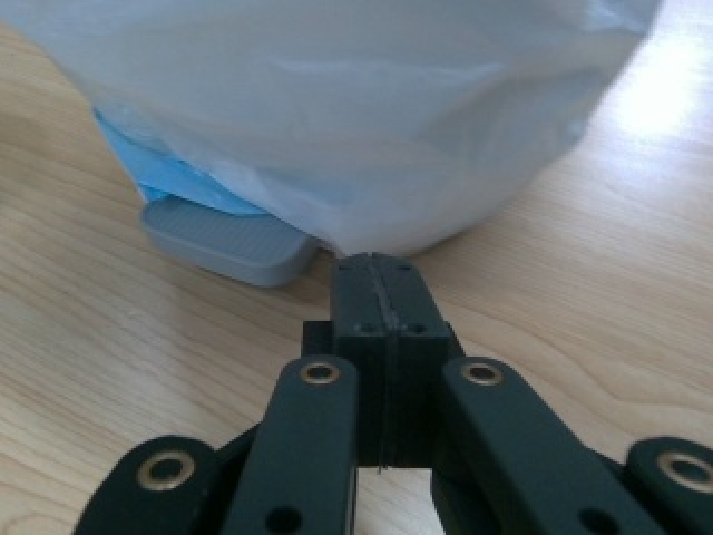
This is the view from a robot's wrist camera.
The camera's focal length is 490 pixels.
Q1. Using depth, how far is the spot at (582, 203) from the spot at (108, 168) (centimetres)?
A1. 23.7 centimetres.

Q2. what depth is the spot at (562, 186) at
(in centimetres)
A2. 23.1 centimetres.

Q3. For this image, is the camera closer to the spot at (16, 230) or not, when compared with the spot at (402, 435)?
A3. No.

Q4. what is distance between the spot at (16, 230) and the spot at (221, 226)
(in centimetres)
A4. 11.9 centimetres.

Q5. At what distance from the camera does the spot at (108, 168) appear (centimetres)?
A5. 25.0 centimetres.

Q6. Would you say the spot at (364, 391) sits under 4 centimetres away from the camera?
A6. No.

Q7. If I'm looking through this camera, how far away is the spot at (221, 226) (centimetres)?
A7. 17.6 centimetres.

